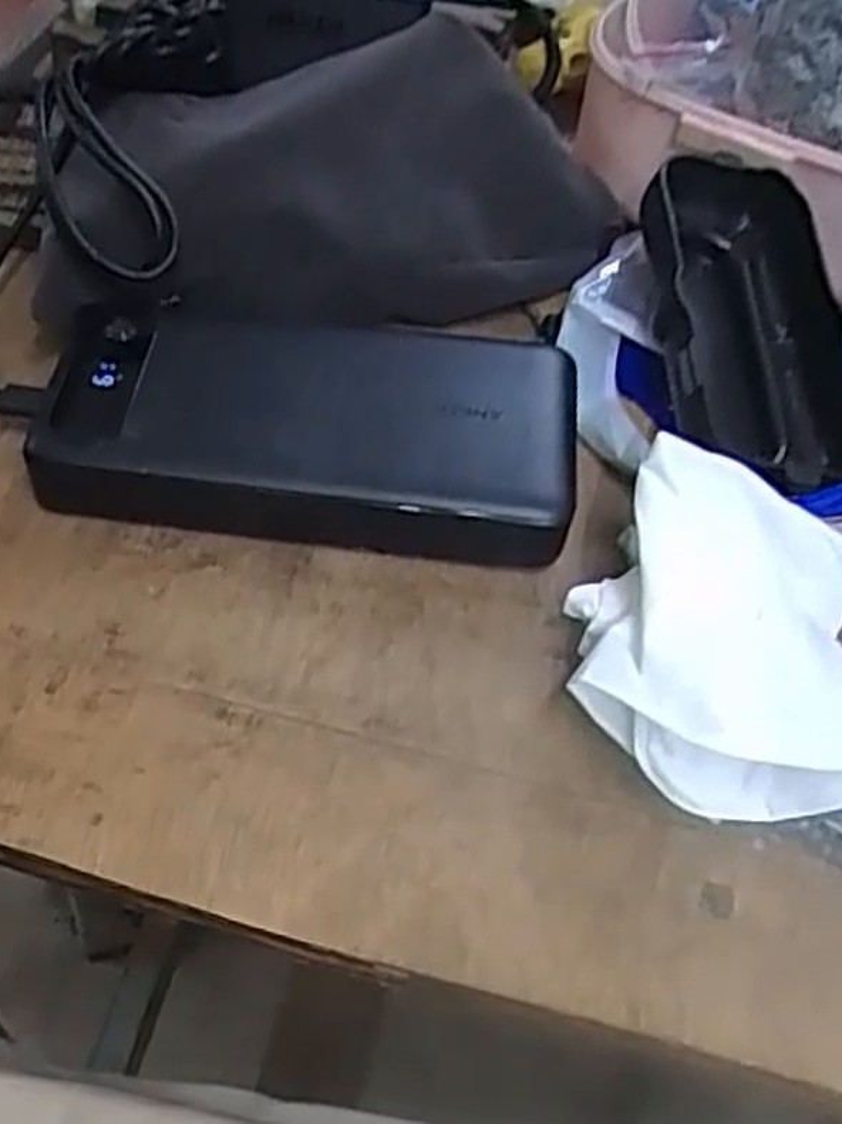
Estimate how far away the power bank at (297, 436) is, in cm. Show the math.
Endpoints: (40, 404), (575, 461)
Physical size ≈ 16.1 cm
Size in pixels = √((575 − 40)² + (461 − 404)²) = 538 px
Focal length ≈ 1100 px
Depth = focal length × physical size / size in pixels = 1100 × 16.1 / 538 = 32.9 cm
